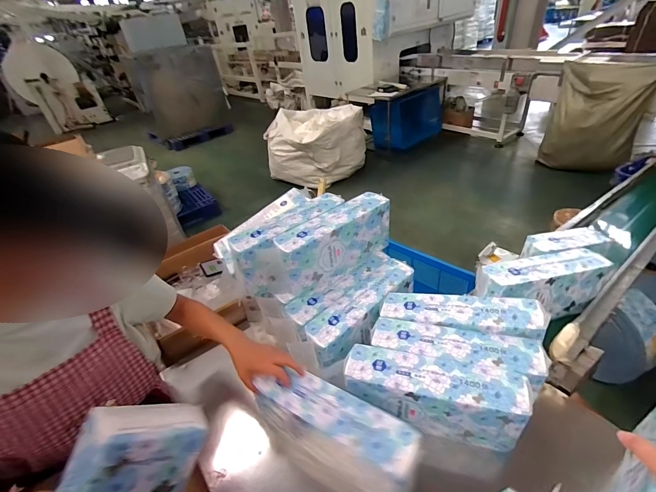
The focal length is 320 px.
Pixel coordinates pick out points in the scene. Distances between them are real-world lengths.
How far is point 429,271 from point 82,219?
1.572 m

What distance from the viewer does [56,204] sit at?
461 millimetres

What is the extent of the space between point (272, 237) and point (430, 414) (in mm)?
540

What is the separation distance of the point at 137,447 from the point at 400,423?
42.7cm

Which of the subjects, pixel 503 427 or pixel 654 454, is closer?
pixel 654 454

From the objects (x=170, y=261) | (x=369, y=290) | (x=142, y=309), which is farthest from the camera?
(x=170, y=261)

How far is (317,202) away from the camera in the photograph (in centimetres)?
96.8

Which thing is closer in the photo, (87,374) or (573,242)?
(87,374)

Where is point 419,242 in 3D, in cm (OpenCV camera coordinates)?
(73.4, -2.5, 256.5)

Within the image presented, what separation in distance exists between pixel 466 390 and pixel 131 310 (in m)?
0.695

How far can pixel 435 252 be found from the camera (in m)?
2.603

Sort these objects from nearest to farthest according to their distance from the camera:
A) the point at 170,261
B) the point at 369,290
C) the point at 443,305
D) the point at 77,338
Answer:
the point at 77,338
the point at 443,305
the point at 369,290
the point at 170,261

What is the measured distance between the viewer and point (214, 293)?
1.095 meters

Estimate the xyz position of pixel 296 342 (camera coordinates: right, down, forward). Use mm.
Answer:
(-85, 258, 857)

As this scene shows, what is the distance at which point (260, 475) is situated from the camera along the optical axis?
0.774 m

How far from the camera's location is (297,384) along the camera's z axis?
2.173 feet

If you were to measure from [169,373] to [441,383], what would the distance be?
721 millimetres

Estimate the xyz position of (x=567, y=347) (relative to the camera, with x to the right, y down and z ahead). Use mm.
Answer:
(546, 230, 731)

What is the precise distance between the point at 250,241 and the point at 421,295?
0.463 metres

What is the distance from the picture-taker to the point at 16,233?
434 millimetres

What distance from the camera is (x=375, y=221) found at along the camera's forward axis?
3.048ft

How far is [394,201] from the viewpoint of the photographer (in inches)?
96.29

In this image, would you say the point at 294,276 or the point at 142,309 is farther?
the point at 294,276
